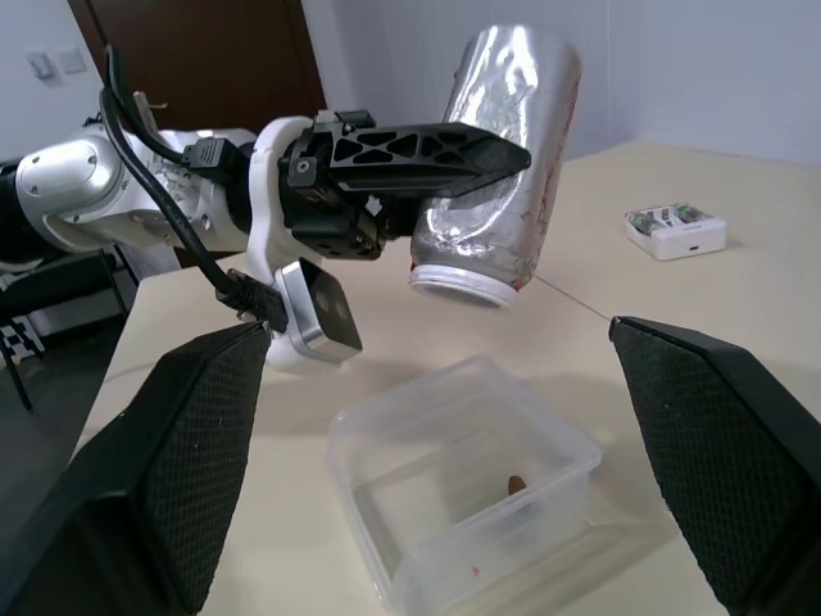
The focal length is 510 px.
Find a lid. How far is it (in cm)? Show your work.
Position in the image: (438, 279)
Edges: (412, 272), (515, 297)
Apparent span = √((515 − 412)² + (297 − 272)²) = 106 px
Physical span ≈ 3.8 cm
Distance = focal length × physical span / apparent span = 510 × 3.8 / 106 = 18.3 cm
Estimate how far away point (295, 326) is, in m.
0.192
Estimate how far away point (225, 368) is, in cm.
7.8
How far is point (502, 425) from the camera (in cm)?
29.7
